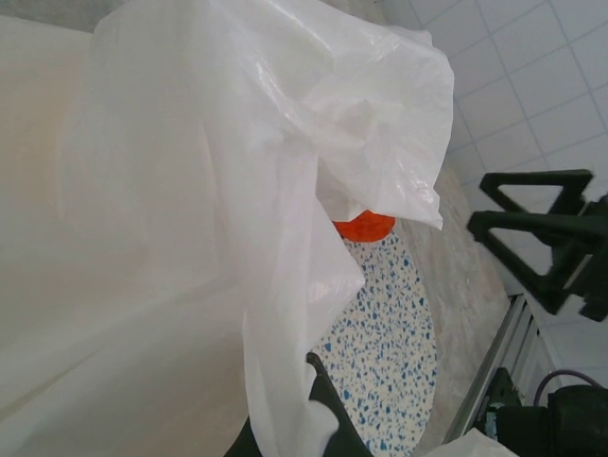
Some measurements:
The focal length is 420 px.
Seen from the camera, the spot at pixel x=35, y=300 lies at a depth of 21.7 centimetres.
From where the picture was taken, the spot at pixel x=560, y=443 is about 42.8 centimetres away.
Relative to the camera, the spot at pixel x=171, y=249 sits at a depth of 27.2 centimetres.
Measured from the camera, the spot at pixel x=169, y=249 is 27.1 centimetres away.
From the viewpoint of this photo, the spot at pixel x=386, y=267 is 44.9 centimetres away.
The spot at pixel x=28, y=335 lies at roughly 20.9 centimetres from the camera.
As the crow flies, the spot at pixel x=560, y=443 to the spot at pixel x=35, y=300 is 49.4 centimetres.
